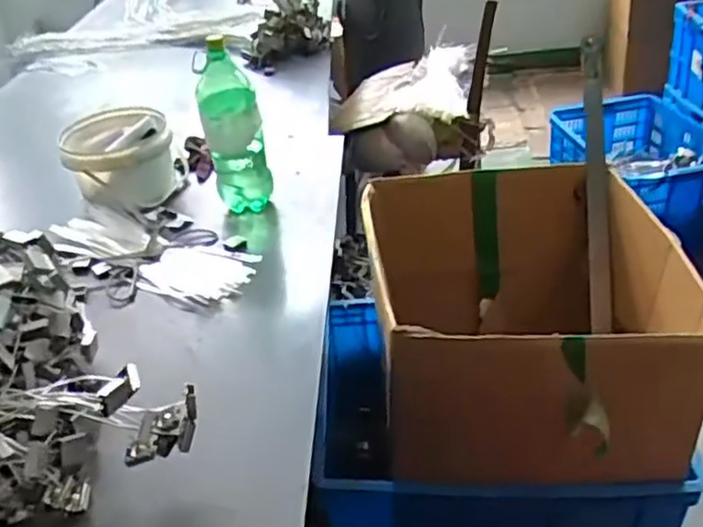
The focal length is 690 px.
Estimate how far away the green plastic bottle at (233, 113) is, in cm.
117.8
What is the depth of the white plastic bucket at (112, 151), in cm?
133.0
